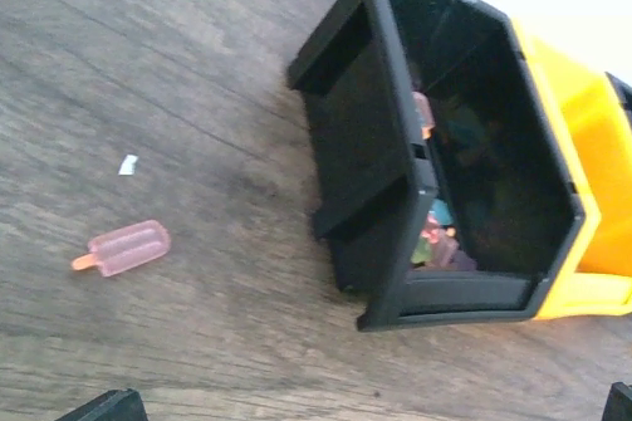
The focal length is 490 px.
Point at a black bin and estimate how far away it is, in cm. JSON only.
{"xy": [359, 60], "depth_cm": 23.6}
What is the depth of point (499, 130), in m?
0.296
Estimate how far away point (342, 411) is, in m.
0.215
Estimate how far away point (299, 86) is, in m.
0.271
